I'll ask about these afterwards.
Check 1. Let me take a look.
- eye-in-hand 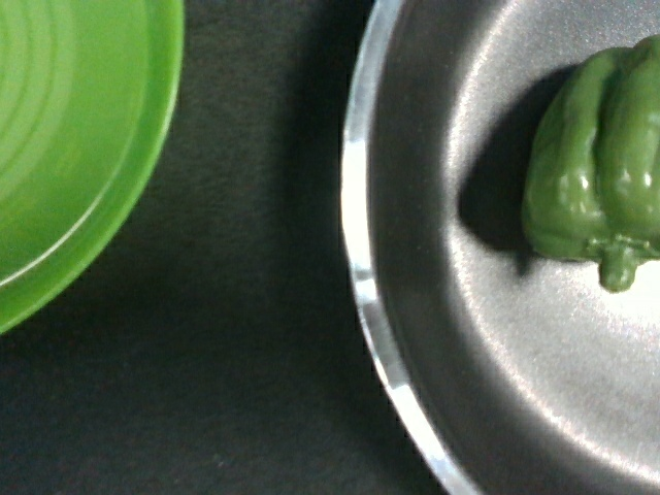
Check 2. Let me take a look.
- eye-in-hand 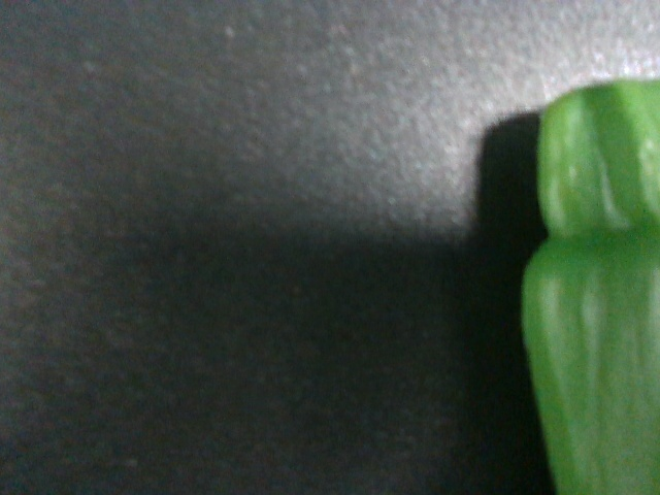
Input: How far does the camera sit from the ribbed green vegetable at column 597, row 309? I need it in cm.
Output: 5.8 cm.
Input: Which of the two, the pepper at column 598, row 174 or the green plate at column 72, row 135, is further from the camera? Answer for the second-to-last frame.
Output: The green plate.
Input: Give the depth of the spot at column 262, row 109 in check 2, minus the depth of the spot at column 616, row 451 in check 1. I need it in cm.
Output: -10.6 cm.
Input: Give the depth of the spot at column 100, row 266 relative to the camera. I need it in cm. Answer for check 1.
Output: 18.5 cm.
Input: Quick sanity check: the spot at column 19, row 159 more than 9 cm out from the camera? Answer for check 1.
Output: Yes.
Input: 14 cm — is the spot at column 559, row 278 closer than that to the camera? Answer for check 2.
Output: Yes.
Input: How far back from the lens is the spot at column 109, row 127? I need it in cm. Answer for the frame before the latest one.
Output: 17.9 cm.
